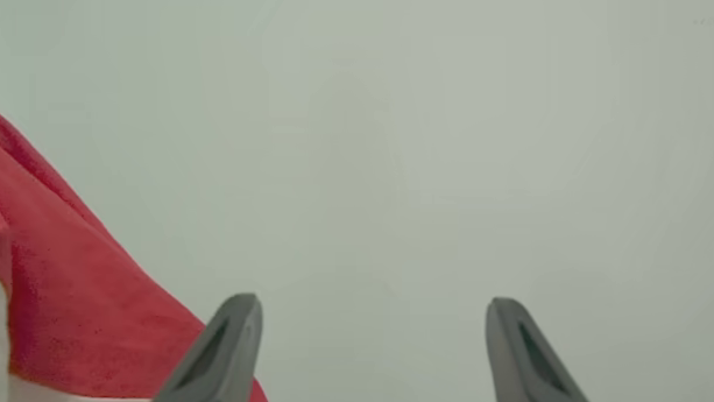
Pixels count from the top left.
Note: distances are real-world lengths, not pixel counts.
<question>How far is pixel <456, 58> to pixel <674, 303>?</question>
<answer>35.4 cm.</answer>
<question>How far is pixel <291, 308> to pixel <593, 51>?</question>
<answer>47.8 cm.</answer>
<question>How far is pixel <281, 219> to pixel <706, 146>?</question>
<answer>48.8 cm.</answer>
<question>Depth estimate for pixel <674, 303>, please.</question>
<answer>59.1 cm.</answer>
<question>how far away is pixel <706, 146> from the camera in this shot</question>
<answer>55.0 cm.</answer>
